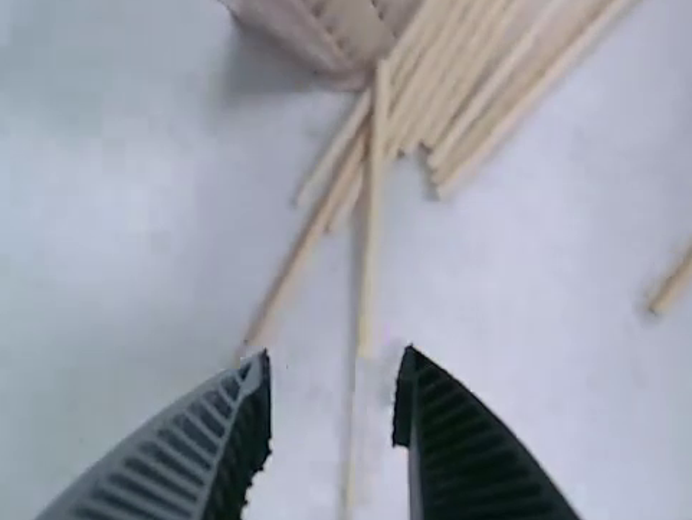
What is the depth value of point column 174, row 10? Reply in plain English.
Answer:
281 mm, roughly.
please estimate depth for point column 570, row 441
Reply in plain English.
Answer:
Somewhere near 242 mm.
If I'm looking through this camera, how far away is point column 556, row 133? Reply in plain English.
Answer:
Looks like 243 mm.
distance camera point column 384, row 163
Reply in plain English.
Answer:
It's about 257 mm away.
what depth is point column 394, row 20 at
Reply in plain English.
Answer:
Depth: 248 mm.
depth of point column 662, row 313
Reply in plain English.
Answer:
234 mm from the camera.
Tell me the distance from the viewpoint to point column 528, row 262. Reply in plain English.
Answer:
That's 245 mm.
